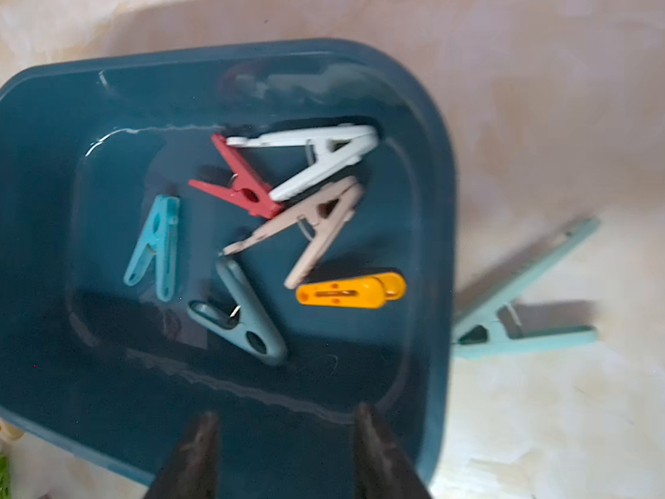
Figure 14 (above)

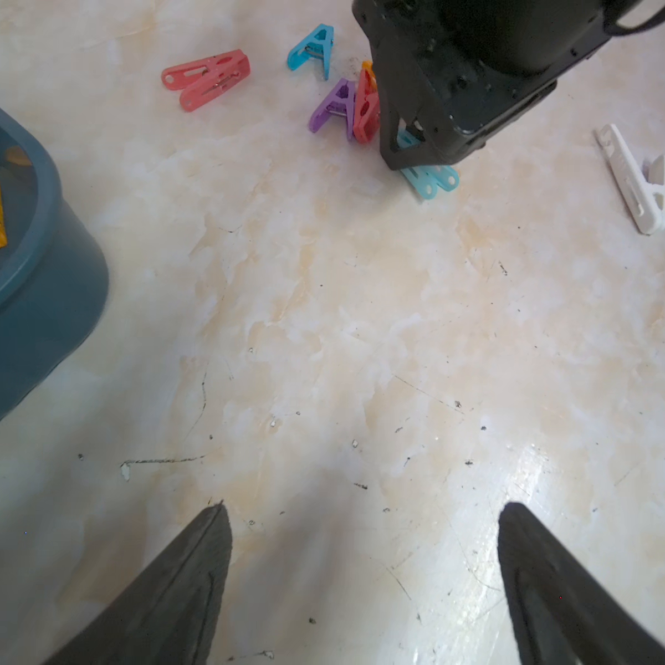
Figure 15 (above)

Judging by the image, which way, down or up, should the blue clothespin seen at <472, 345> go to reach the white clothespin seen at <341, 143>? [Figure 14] Up.
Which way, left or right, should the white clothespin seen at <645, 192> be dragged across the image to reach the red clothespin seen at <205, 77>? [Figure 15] Left.
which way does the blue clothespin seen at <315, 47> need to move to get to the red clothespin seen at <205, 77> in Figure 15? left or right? Left.
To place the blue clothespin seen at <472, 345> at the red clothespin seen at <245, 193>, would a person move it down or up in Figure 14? Up.
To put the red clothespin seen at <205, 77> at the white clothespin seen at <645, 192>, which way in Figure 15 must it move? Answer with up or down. Down.
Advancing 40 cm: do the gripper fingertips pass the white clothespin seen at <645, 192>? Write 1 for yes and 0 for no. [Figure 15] 1
